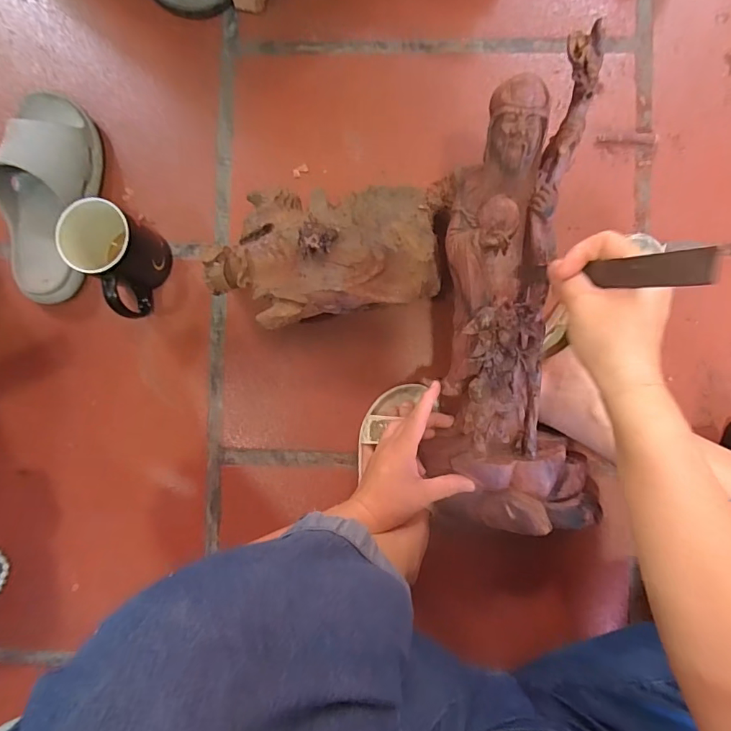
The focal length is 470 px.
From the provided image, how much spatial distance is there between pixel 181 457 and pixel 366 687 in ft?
1.553

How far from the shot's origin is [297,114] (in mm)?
602

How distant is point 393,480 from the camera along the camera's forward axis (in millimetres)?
448

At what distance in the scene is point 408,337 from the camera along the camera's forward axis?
0.571 m

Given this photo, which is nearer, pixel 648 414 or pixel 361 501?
pixel 648 414

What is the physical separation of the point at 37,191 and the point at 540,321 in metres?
0.602

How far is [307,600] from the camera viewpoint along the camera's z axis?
0.653ft

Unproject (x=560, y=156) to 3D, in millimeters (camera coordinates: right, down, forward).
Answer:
(159, -169, 379)

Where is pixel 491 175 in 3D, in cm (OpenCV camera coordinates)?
(10.8, -16.1, 39.9)

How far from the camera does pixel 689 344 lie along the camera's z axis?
53.7cm

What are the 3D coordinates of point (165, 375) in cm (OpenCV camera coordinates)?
(-25.1, 1.4, 60.5)

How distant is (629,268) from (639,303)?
1.11 inches

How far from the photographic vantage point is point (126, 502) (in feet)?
1.980

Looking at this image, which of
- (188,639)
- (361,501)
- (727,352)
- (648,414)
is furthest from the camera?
(727,352)

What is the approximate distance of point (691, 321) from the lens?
538 mm

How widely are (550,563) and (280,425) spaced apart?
37.1cm

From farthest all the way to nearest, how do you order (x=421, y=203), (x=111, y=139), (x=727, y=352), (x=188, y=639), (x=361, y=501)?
(x=111, y=139)
(x=727, y=352)
(x=421, y=203)
(x=361, y=501)
(x=188, y=639)

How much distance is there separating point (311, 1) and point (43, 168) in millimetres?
383

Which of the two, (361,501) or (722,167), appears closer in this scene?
(361,501)

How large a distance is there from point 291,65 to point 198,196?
0.209m

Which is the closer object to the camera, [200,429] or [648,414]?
[648,414]

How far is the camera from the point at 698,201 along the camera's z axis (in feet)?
1.784

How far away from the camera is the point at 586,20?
1.857ft
